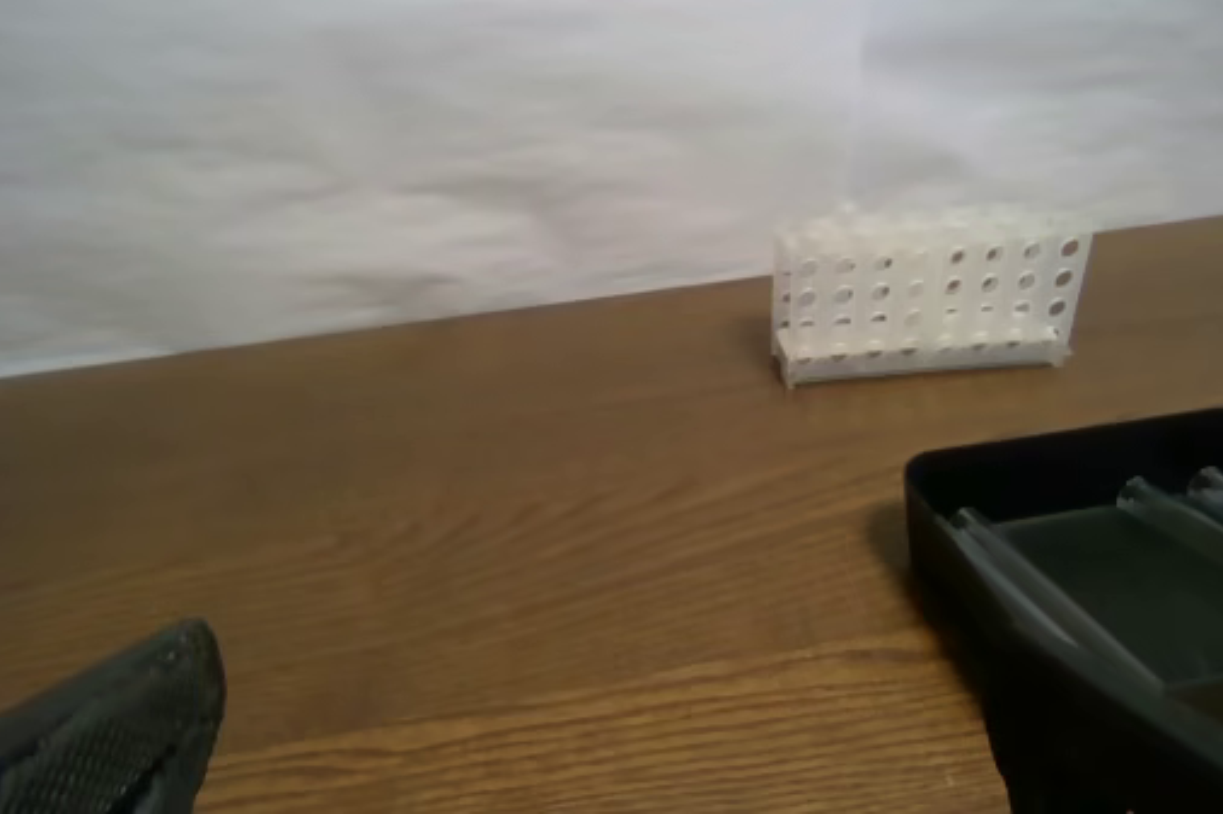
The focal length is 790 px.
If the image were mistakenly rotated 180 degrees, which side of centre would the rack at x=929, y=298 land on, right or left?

left

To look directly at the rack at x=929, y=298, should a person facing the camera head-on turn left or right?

left

